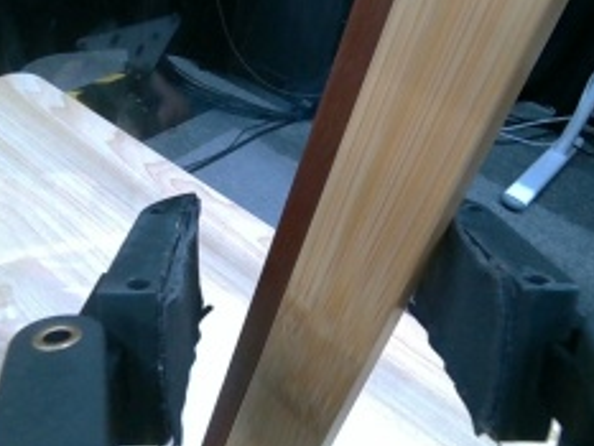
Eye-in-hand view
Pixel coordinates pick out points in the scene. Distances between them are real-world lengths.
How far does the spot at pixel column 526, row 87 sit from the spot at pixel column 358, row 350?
2104 mm
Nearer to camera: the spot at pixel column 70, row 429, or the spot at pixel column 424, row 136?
The spot at pixel column 70, row 429
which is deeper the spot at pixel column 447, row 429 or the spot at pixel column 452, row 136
The spot at pixel column 447, row 429
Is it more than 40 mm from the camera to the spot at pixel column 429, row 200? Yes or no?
Yes
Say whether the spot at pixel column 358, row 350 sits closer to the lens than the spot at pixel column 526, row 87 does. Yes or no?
Yes
